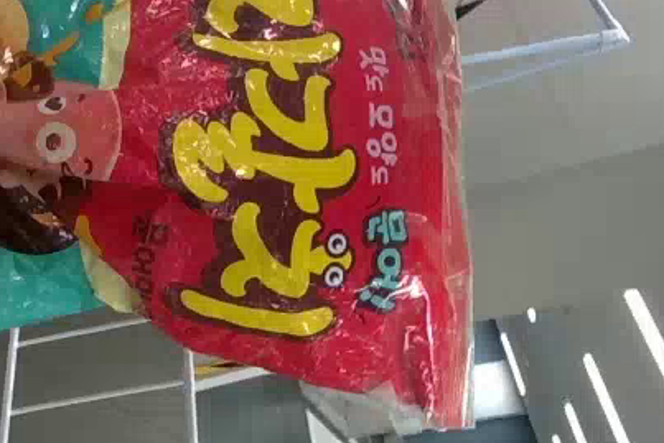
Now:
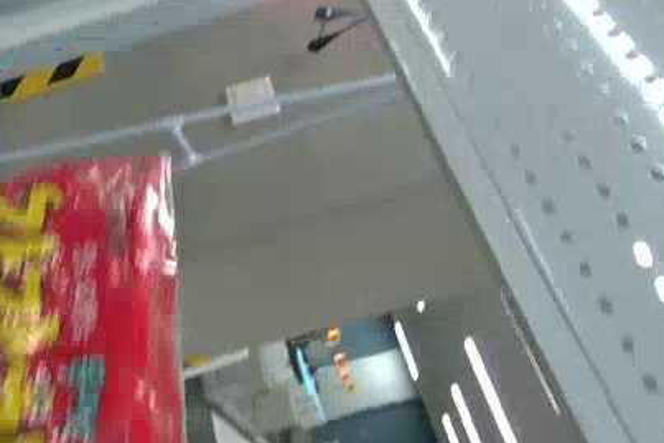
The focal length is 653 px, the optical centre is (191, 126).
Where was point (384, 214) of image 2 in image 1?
[529, 200]
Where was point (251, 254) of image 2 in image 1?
hidden
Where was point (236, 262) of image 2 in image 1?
hidden
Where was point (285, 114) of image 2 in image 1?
hidden
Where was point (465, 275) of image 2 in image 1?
[613, 276]
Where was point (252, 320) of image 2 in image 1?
hidden
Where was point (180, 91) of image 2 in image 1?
hidden
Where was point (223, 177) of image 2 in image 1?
hidden
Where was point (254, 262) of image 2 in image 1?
hidden
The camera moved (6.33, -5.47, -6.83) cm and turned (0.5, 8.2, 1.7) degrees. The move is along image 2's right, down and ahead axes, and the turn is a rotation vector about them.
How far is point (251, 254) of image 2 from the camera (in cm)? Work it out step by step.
Match in image 1: hidden, so can't triangulate
Depth ≈ 149.2 cm
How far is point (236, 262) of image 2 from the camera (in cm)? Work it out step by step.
Match in image 1: hidden, so can't triangulate
Depth ≈ 151.0 cm
